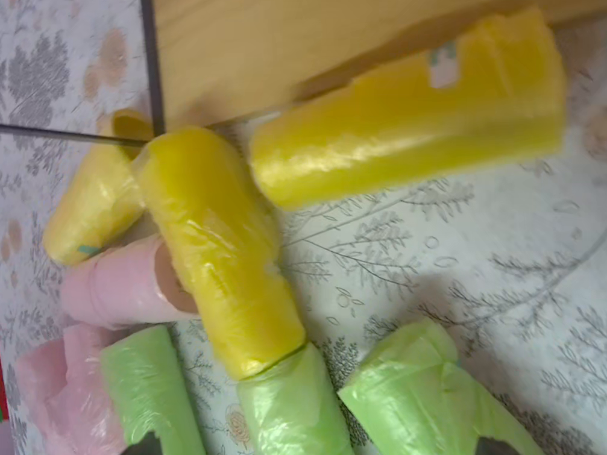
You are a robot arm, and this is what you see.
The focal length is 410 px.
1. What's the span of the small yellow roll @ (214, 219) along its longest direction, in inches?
5.4
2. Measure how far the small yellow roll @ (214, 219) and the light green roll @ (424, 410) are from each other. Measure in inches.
5.6
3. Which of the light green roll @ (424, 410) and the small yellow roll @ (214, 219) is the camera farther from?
small yellow roll
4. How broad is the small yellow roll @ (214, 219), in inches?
2.5
